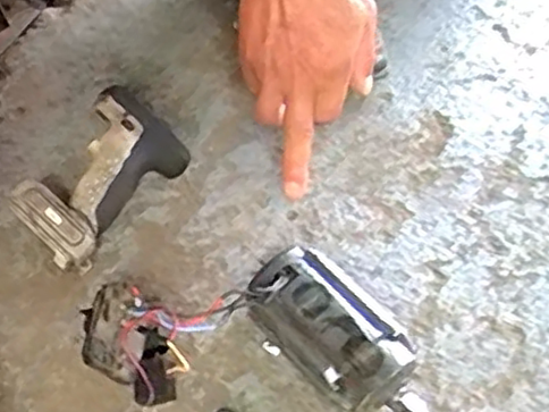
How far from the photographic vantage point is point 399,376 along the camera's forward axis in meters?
0.52

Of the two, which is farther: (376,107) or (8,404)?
(376,107)

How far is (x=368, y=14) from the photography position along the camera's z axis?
21.66 inches

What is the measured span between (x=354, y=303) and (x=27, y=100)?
0.36 meters

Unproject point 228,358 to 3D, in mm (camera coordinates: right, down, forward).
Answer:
(-36, 113, 564)

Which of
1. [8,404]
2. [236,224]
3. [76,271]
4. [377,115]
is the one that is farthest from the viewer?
[377,115]

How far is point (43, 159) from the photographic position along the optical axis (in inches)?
25.32

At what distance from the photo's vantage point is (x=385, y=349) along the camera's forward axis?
52.5 cm

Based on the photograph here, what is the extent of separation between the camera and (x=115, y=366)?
1.656 feet

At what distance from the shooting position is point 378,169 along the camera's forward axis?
0.69 m

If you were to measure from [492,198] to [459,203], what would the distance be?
2.8cm

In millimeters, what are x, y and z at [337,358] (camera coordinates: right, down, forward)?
(38, 101, 522)

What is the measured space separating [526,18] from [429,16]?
3.73 inches

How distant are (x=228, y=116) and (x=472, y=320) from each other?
0.27m

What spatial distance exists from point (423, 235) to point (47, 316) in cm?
31.4

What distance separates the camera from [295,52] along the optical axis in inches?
21.04

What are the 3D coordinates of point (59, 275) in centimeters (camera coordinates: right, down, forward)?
(-17.2, 5.7, 57.8)

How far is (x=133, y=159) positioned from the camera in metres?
0.62

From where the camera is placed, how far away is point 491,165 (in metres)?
0.71

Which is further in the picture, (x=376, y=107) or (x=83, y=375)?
(x=376, y=107)

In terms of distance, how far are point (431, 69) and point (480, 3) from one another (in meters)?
0.12

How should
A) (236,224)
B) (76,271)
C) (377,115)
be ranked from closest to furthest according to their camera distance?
(76,271)
(236,224)
(377,115)

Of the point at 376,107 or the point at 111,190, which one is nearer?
the point at 111,190
